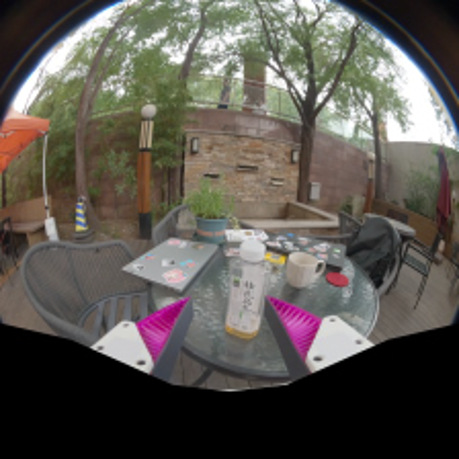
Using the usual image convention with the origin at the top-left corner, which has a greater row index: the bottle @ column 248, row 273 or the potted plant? the bottle
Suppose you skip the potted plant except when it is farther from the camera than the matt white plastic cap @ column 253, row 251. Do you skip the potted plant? no
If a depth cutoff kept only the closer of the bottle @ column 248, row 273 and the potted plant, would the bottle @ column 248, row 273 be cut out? no
